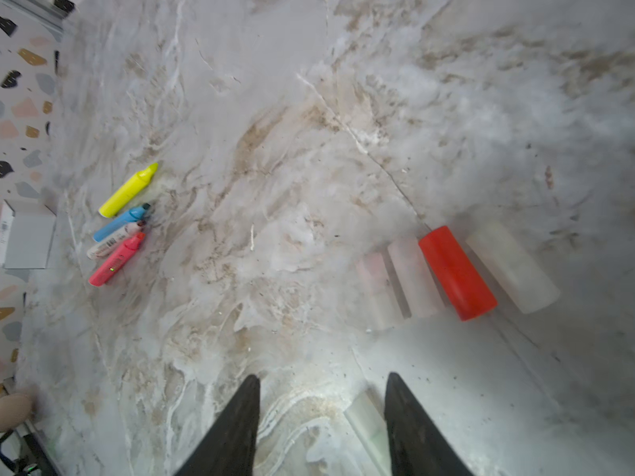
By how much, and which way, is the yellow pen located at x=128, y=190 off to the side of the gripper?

Left by 22.1 cm

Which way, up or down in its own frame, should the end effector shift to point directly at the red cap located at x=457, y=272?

Up

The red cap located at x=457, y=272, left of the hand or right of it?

Right

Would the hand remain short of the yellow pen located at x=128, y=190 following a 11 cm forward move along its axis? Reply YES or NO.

YES

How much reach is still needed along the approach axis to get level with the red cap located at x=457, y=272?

Approximately 3.5 cm

